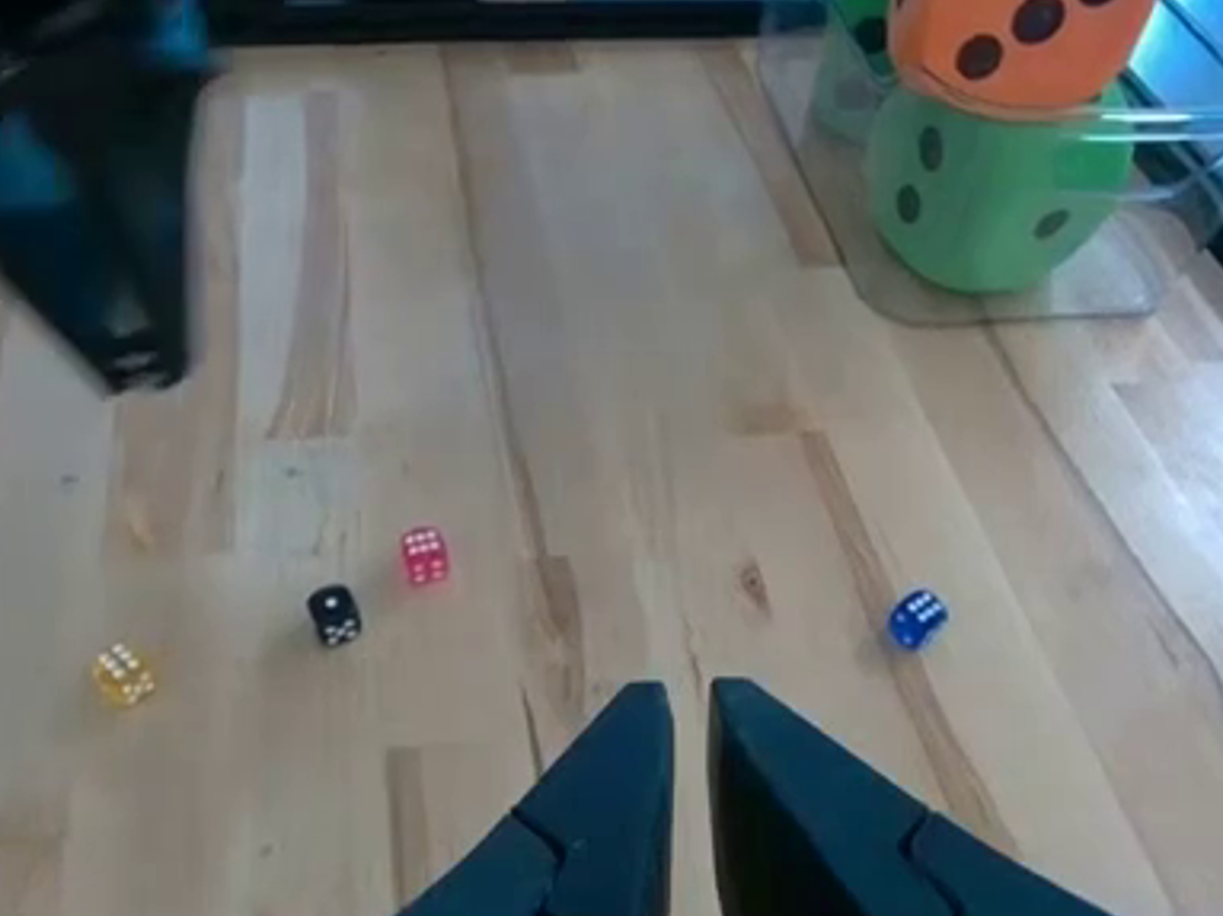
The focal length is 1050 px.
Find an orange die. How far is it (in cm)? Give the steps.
Location: (1017, 52)
Opposite edges: (892, 51), (1131, 51)
Size in pixels = 1131 − 892 = 239 px
Real size ≈ 8.3 cm
Distance from the camera = focal length × real size ÷ size in pixels = 1050 × 8.3 ÷ 239 = 36.5 cm
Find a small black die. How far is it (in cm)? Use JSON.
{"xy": [336, 614], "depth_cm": 32.3}
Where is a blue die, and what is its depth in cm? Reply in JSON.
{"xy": [918, 617], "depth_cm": 34.0}
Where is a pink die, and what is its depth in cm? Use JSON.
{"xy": [419, 540], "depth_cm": 34.6}
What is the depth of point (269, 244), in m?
0.443
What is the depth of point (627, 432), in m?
0.395
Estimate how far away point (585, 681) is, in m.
0.329
